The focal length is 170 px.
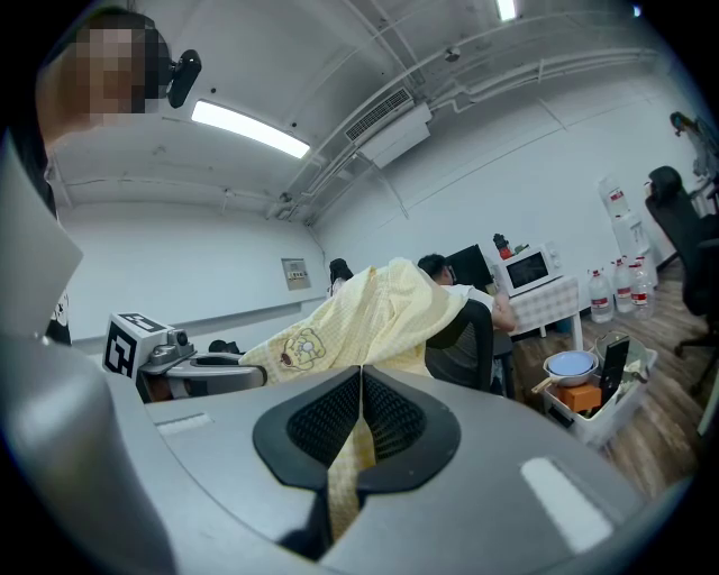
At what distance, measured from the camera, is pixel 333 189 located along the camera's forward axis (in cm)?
287.2

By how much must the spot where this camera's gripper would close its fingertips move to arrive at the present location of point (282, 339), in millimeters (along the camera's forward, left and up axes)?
(80, 88, -17)

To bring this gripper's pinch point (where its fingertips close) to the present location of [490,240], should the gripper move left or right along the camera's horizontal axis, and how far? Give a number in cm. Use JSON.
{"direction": "right", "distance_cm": 154.3}

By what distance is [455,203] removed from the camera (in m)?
1.911

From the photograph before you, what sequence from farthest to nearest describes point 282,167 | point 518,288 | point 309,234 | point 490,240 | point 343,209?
1. point 309,234
2. point 343,209
3. point 282,167
4. point 490,240
5. point 518,288

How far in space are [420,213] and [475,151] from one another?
45.58 inches

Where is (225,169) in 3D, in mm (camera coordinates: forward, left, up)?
(1645, 1828, 1499)

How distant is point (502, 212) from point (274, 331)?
3.354 meters

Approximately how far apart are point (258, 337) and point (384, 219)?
249.2cm

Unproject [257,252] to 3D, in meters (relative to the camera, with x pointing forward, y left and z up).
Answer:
(2.329, 1.590, 0.441)

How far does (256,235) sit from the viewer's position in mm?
2391

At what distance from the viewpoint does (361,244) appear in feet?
9.240

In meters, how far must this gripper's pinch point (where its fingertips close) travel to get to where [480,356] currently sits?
0.384

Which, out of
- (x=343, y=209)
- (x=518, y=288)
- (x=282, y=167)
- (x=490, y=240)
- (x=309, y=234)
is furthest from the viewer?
(x=309, y=234)

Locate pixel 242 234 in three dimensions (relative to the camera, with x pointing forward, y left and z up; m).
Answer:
(2.198, 1.810, 0.708)

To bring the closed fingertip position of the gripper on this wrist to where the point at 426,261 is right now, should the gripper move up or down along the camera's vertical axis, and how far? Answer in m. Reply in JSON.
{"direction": "up", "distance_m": 0.184}

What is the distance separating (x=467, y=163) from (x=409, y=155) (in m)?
0.862

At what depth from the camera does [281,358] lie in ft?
0.576

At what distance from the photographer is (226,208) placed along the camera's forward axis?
81.95 inches

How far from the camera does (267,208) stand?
8.371 ft

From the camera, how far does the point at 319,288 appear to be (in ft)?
10.034

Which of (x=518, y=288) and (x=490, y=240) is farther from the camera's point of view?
(x=490, y=240)

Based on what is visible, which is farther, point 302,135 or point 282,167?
point 282,167

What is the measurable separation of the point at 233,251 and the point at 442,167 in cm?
310.9

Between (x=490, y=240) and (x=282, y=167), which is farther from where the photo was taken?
(x=282, y=167)

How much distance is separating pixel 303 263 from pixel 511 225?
3161 millimetres

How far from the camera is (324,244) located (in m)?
3.329
